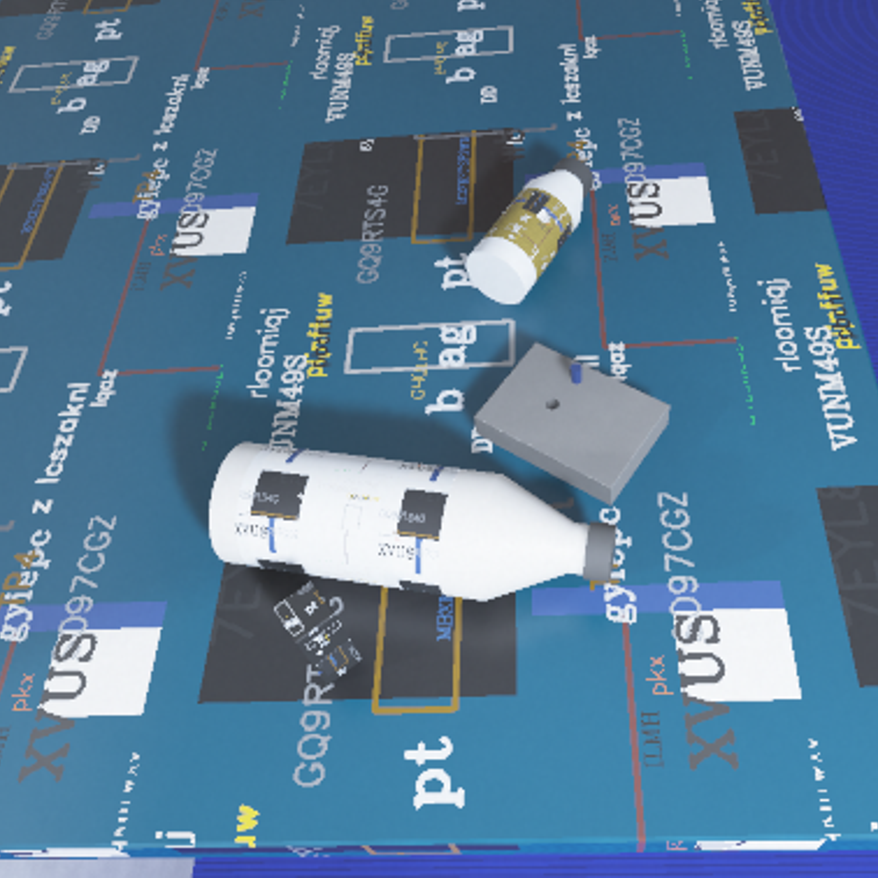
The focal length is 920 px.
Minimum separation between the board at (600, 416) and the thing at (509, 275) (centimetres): 4.2 centimeters
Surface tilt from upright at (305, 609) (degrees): 90 degrees
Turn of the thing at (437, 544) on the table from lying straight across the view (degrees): 14 degrees
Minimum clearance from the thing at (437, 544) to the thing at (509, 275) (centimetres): 15.1 centimeters
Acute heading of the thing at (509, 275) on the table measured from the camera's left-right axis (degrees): 57 degrees
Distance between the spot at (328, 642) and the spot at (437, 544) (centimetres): 7.1 centimeters
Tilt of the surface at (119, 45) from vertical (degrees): 90 degrees
